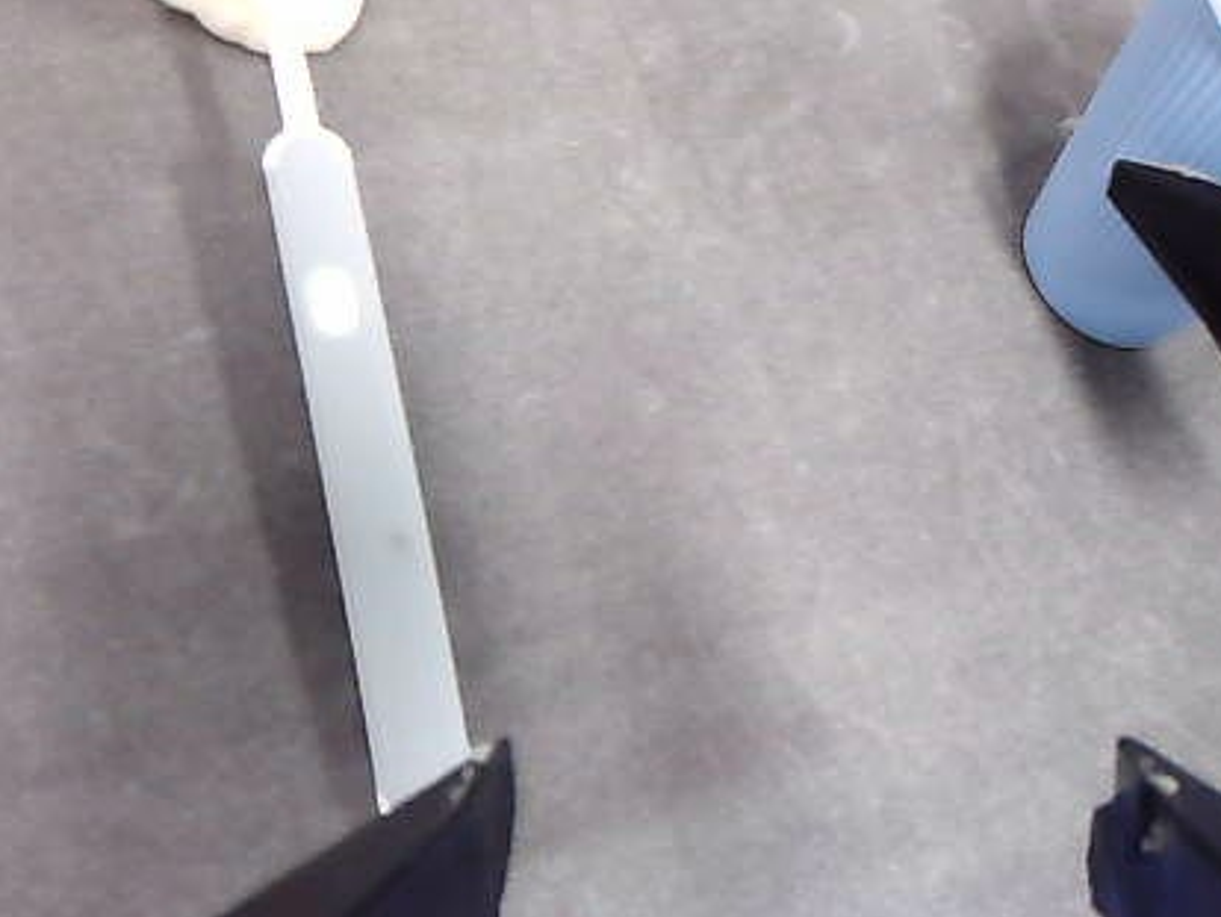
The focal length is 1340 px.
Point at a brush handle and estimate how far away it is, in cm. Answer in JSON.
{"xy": [408, 691], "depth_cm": 26.7}
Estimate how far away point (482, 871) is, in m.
0.104
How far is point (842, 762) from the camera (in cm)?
30.7
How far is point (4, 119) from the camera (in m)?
0.301
